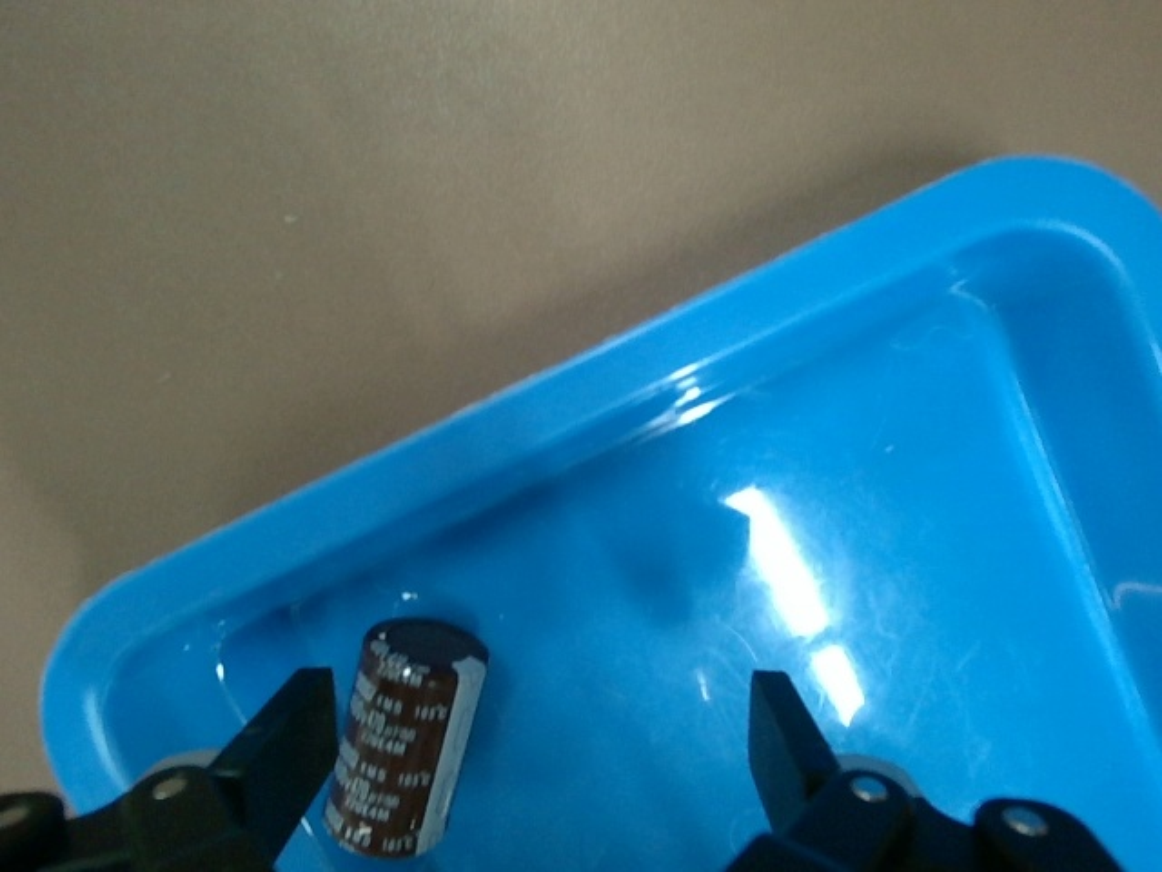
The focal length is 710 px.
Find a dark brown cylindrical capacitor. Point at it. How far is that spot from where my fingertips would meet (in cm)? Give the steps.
Where the fingertips would meet: at (542, 709), depth ≈ 16.4 cm
Dark brown cylindrical capacitor: at (422, 667), depth ≈ 15.3 cm
Forward = object depth − fingertip depth = 15.3 − 16.4 = -1.1 cm
Right of the fingertips ≈ -2.6 cm
Down from the fingertips ≈ -1.3 cm
Distance = √(forward² + right² + down²) = √((-1.1)² + (-2.6)² + (-1.3)²) = 3.1 cm
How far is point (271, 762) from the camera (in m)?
0.121
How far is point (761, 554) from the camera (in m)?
0.177
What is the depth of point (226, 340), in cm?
17.2
